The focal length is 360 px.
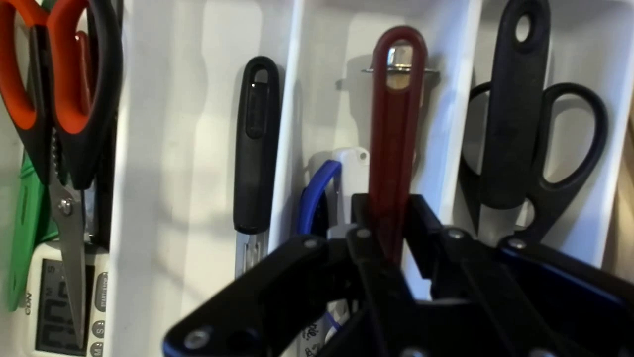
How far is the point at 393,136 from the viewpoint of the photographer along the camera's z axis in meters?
0.15

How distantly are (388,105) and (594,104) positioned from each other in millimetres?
149

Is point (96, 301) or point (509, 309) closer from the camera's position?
point (509, 309)

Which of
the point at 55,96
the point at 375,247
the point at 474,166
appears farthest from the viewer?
the point at 474,166

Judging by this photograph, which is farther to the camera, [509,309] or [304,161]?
[304,161]

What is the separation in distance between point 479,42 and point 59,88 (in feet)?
0.83

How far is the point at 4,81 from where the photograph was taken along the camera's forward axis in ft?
0.71

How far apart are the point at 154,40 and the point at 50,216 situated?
13.6 cm

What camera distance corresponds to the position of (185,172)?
0.25 m

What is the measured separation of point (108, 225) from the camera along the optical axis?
0.23m

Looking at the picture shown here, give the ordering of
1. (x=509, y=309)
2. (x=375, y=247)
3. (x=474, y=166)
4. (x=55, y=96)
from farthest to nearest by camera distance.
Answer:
(x=474, y=166), (x=55, y=96), (x=375, y=247), (x=509, y=309)

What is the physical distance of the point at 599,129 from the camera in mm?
212

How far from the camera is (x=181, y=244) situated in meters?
0.25

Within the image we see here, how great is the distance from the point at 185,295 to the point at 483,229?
0.21m

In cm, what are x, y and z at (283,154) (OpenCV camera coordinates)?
(-2.1, -1.5, 20.7)

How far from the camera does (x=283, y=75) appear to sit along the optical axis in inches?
9.37

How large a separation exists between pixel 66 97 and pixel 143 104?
0.127ft

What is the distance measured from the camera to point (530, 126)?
0.21m

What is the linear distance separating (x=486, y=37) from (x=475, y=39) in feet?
0.15

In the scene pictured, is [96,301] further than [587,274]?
Yes

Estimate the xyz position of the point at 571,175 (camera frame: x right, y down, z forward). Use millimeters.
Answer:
(151, -3, 218)

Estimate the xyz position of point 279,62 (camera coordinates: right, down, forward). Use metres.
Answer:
(-0.026, -0.078, 0.240)

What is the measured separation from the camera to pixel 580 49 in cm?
22.9
